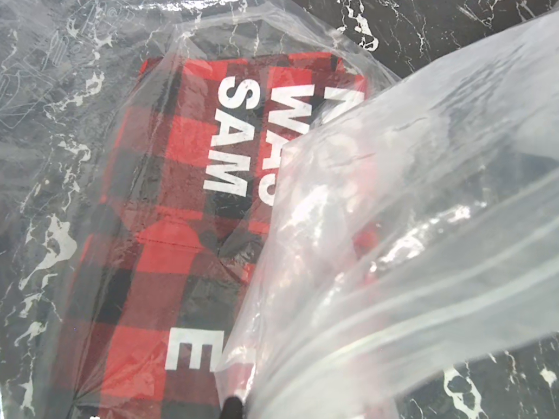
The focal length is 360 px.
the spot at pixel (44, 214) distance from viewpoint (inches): 10.7
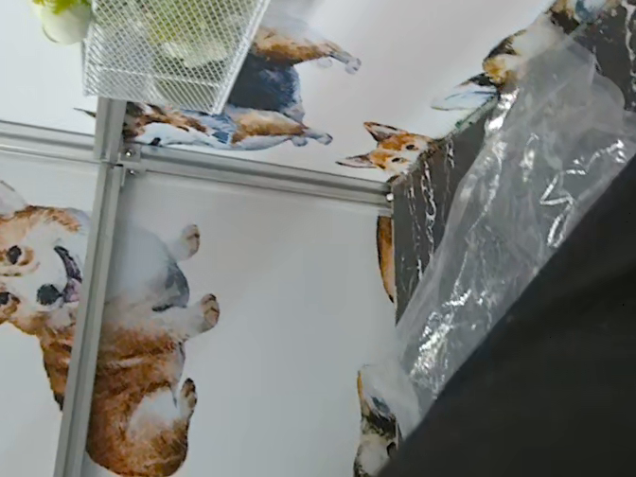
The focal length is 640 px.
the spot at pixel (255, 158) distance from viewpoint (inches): 38.0
